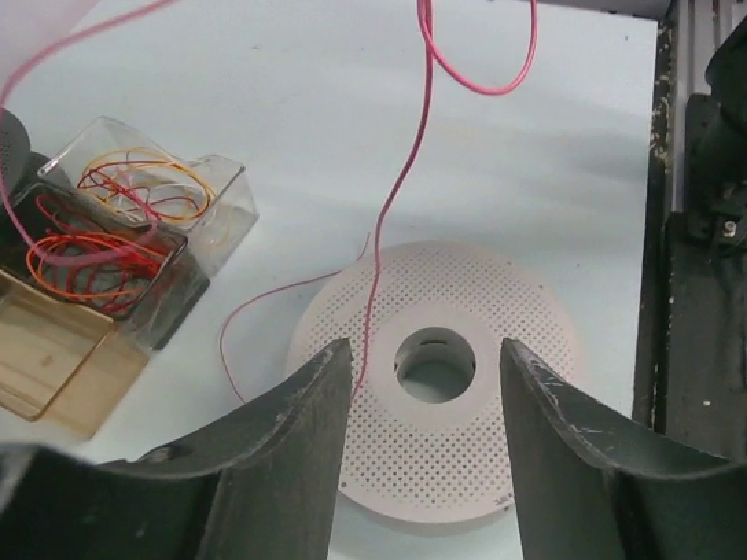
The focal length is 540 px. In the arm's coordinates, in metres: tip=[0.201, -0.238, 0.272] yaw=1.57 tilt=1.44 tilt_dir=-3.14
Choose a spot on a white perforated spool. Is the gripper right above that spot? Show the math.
White perforated spool: pixel (422, 461)
Going straight down, the gripper lands at: (440, 495)
Error right in the image: about -0.010 m
Error up in the image: about 0.020 m
Image right, in the arm's axes = (cos(yaw), sin(yaw)) = (cos(1.57), sin(1.57)) = (0.001, 1.000)
Image up, in the arm's axes = (-sin(yaw), cos(yaw)) = (-1.000, 0.001)
Move = error right * image right + error up * image up = -0.010 * (0.001, 1.000) + 0.020 * (-1.000, 0.001) = (-0.020, -0.010) m
New position = tip + move = (0.201, -0.238) + (-0.020, -0.010) = (0.181, -0.248) m
Length of the move = sqrt((-0.020)^2 + (-0.010)^2) = 0.022 m
Lined up (within 0.02 m)? 0.022 >= 0.02, so no
